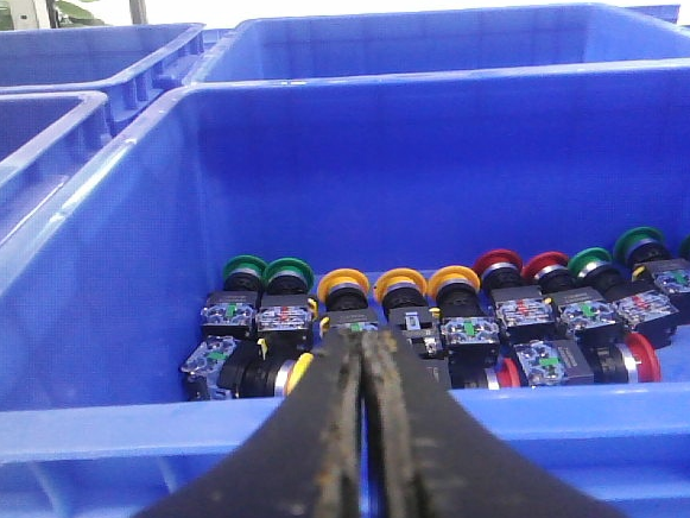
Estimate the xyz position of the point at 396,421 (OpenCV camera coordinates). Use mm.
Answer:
(7, 22, 80)

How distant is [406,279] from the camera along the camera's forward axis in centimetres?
40.4

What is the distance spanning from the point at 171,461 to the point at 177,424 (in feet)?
0.04

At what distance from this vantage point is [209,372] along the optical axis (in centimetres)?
34.1

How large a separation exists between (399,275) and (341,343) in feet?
1.00

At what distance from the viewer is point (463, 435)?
7.5cm

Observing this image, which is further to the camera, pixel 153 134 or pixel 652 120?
pixel 652 120

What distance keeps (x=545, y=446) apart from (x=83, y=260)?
190 millimetres

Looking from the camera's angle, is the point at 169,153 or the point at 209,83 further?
the point at 209,83

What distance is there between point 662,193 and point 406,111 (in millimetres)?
206

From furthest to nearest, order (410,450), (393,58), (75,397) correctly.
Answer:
1. (393,58)
2. (75,397)
3. (410,450)

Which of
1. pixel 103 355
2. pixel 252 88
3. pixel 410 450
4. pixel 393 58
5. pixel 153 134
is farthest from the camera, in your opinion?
pixel 393 58

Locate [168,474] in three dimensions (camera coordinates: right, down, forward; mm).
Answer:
(-43, 53, 149)

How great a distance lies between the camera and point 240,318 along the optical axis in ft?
1.26

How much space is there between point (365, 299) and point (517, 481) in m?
0.34

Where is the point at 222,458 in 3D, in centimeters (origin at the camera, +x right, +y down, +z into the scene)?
(-3.0, 4.9, 14.8)

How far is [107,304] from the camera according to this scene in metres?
0.26

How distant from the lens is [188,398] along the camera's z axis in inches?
13.90

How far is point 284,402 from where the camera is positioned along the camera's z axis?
8.5 centimetres

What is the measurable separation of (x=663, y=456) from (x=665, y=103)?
0.32 meters

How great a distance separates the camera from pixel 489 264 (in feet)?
1.40

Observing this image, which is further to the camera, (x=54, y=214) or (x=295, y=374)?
(x=295, y=374)

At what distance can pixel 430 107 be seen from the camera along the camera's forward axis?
1.314 feet
